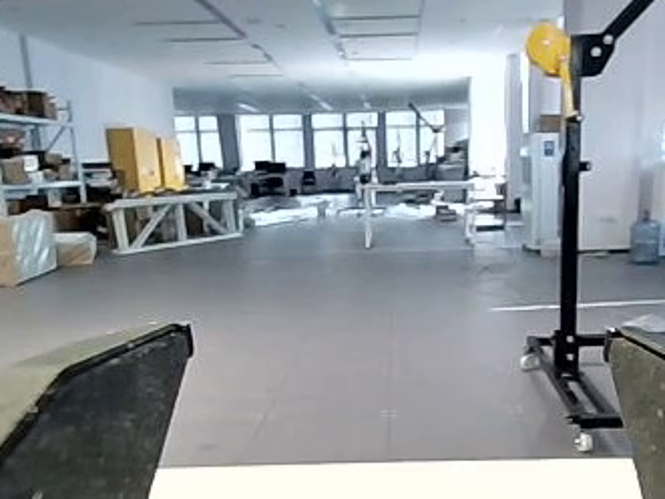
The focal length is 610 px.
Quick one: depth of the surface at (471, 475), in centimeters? Around 42.8cm
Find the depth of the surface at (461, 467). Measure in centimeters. Around 43.9cm
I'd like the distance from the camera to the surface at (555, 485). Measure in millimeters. Around 405mm
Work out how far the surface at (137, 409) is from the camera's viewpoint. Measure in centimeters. Around 8.3cm
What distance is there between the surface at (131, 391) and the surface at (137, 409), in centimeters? Around 0.3cm
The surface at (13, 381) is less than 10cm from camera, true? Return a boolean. True
